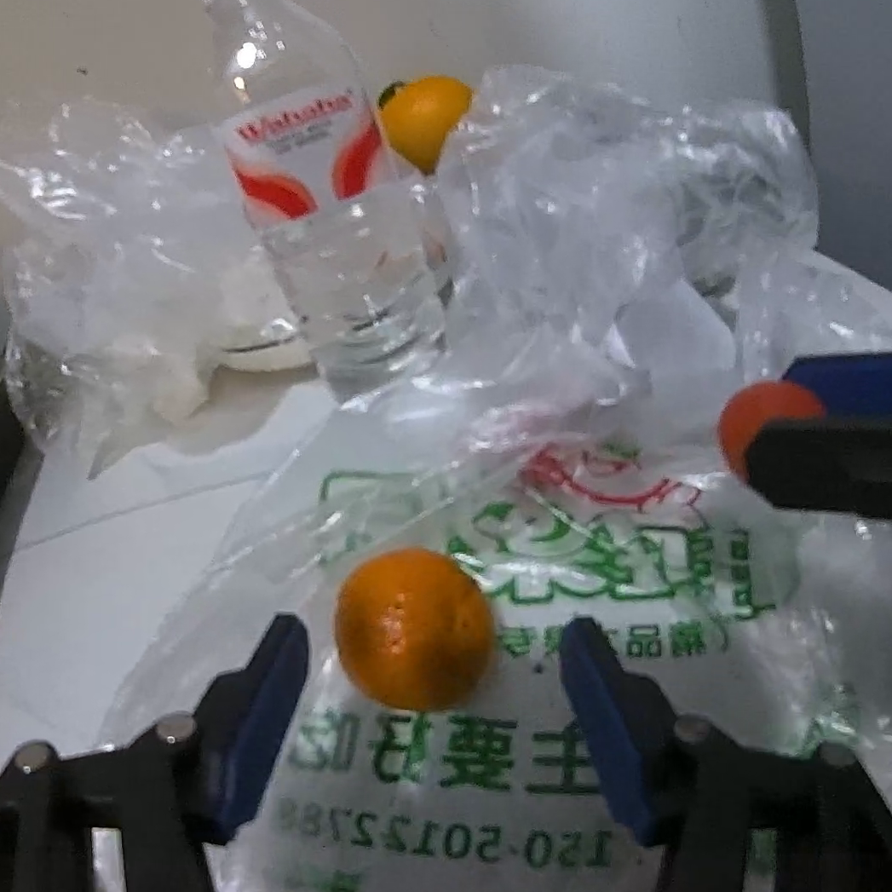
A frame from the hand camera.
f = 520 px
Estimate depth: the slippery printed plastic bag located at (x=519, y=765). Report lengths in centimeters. The camera is 12.9 centimeters from the slippery printed plastic bag located at (x=519, y=765).
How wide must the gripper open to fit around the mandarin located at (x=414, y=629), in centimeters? Somewhere near 4.3 centimeters.
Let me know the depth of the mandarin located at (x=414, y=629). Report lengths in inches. The depth is 4.9 inches.
